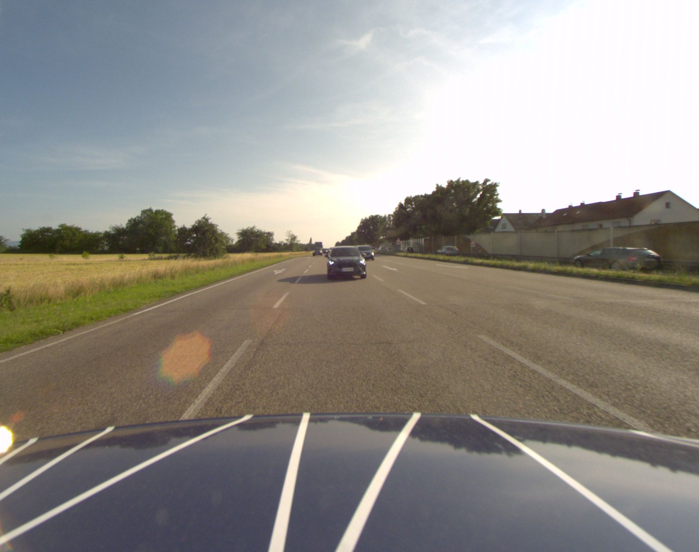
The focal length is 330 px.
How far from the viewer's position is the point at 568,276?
14622 millimetres

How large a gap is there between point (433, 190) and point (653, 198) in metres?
30.9

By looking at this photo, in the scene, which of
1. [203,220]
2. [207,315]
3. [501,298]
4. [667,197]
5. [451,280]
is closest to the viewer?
[207,315]

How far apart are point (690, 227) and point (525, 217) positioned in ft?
222

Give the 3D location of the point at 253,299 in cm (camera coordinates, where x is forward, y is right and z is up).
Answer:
(1067, -327, -80)

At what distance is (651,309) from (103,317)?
12.6 m

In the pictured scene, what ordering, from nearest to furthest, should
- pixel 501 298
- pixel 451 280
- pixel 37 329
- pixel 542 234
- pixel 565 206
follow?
pixel 37 329 < pixel 501 298 < pixel 451 280 < pixel 542 234 < pixel 565 206

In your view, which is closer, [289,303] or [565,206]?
[289,303]

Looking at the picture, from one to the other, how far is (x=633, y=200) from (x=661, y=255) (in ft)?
149

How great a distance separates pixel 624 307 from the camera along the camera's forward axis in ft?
27.1

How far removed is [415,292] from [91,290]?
38.5ft

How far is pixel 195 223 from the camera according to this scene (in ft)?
123

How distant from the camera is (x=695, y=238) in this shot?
22.3 metres

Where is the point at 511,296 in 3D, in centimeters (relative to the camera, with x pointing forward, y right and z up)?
(998, 444, -55)

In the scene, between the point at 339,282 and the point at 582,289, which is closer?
the point at 582,289

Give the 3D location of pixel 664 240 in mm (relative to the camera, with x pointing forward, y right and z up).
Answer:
(24126, 20135, 2474)

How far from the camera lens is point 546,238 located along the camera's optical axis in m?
35.4

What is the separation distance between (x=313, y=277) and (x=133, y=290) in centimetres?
820

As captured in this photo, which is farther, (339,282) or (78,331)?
(339,282)

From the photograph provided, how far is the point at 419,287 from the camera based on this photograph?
12.3 meters

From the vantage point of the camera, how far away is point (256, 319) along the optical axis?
25.1 ft

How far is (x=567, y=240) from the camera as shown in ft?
107

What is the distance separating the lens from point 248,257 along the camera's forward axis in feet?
108
